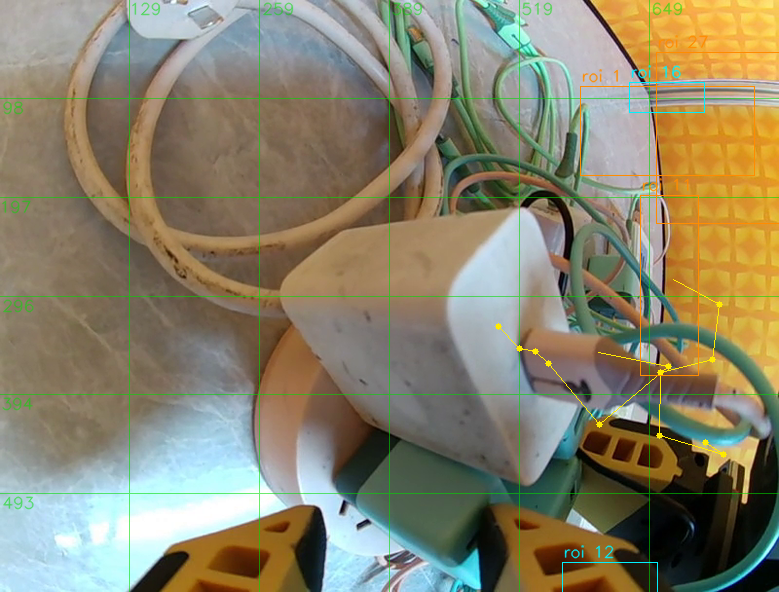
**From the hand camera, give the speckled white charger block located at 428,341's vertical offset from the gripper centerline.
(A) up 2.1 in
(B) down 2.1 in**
A

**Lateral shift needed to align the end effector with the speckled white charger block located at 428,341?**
Right 0.1 in.

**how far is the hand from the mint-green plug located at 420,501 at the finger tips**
0.2 in.

